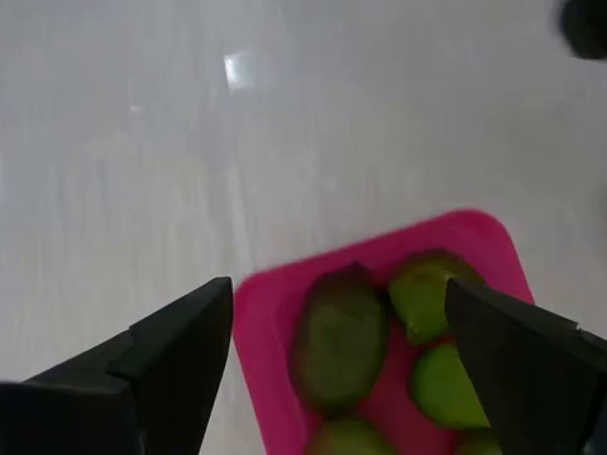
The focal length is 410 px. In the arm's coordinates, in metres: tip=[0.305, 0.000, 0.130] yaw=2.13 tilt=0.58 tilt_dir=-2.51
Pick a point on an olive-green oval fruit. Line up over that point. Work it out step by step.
Olive-green oval fruit: at (340, 335)
Going straight down, the gripper lands at: (336, 313)
Gap right in the image ~ 0.002 m
Gap up in the image ~ -0.010 m
Image right, in the arm's axes = (cos(yaw), sin(yaw)) = (cos(2.13), sin(2.13)) = (-0.531, 0.848)
Image up, in the arm's axes = (-sin(yaw), cos(yaw)) = (-0.848, -0.531)
Move = gap right * image right + gap up * image up = 0.002 * (-0.531, 0.848) + (-0.010) * (-0.848, -0.531) = (0.007, 0.007) m
Target = tip + move = (0.305, 0.000) + (0.007, 0.007) = (0.312, 0.007) m
Length of the move = sqrt(0.007**2 + 0.007**2) = 0.010 m
Already lined up (within 0.02 m)? 0.010 < 0.02, so yes
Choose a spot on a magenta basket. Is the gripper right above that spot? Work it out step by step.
Magenta basket: at (467, 231)
Going straight down, the gripper lands at: (336, 313)
Gap right in the image ~ 0.063 m
Gap up in the image ~ 0.038 m
Image right, in the arm's axes = (cos(yaw), sin(yaw)) = (cos(2.13), sin(2.13)) = (-0.531, 0.848)
Image up, in the arm's axes = (-sin(yaw), cos(yaw)) = (-0.848, -0.531)
Move = gap right * image right + gap up * image up = 0.063 * (-0.531, 0.848) + 0.038 * (-0.848, -0.531) = (-0.066, 0.033) m
Target = tip + move = (0.305, 0.000) + (-0.066, 0.033) = (0.239, 0.033) m
Length of the move = sqrt((-0.066)**2 + 0.033**2) = 0.074 m
Lined up (within 0.02 m)? 0.074 >= 0.02, so no
